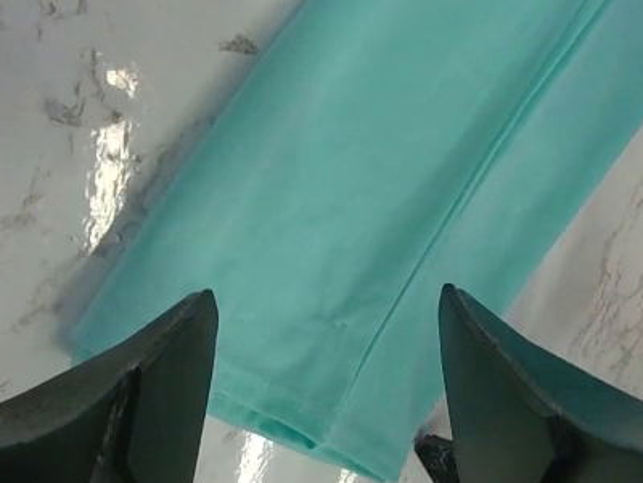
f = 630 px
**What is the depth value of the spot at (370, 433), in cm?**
Approximately 32.6 cm.

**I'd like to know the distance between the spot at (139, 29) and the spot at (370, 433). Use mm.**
Approximately 227 mm.

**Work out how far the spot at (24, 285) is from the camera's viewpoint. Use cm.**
Approximately 20.3 cm.

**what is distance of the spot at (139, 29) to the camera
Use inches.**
Approximately 7.6 in.

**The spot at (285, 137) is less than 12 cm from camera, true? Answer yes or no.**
No.

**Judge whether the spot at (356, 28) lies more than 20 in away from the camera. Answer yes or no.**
No.

